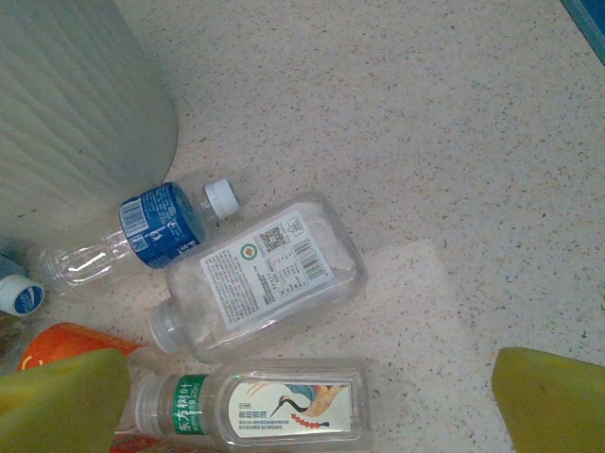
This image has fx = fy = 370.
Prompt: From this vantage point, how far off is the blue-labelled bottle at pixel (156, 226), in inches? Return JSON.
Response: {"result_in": 11.1}

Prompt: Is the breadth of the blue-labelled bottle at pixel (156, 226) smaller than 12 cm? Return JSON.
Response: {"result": true}

